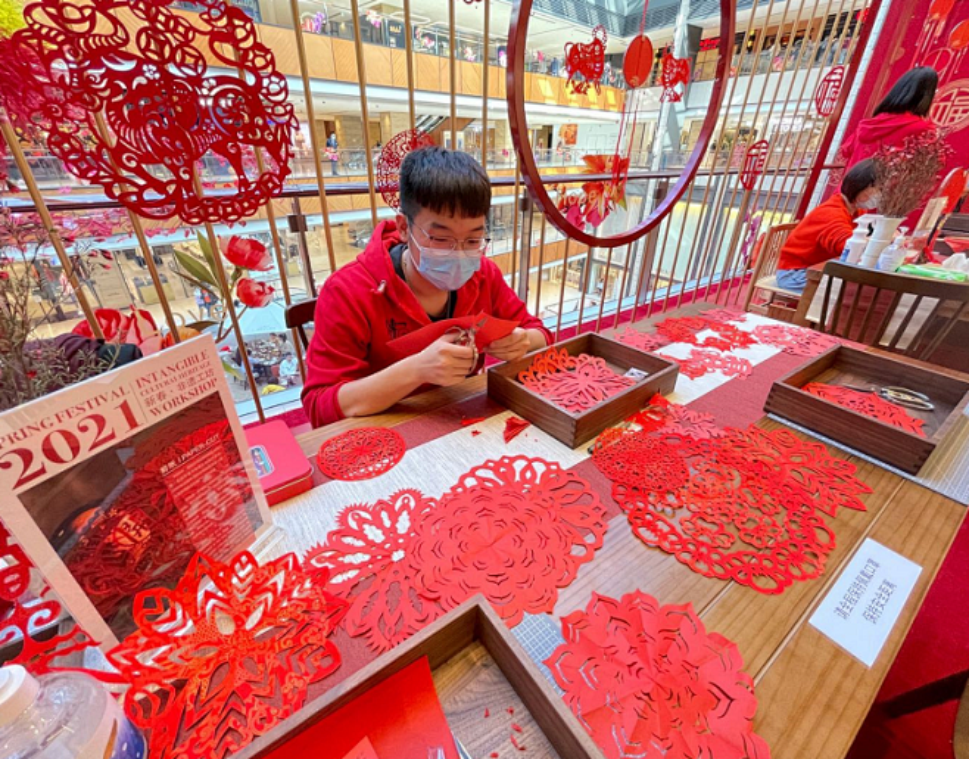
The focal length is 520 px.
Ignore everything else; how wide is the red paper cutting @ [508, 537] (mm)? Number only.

253

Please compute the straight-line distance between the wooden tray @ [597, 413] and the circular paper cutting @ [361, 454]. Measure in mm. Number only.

381

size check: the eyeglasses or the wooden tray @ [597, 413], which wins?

wooden tray

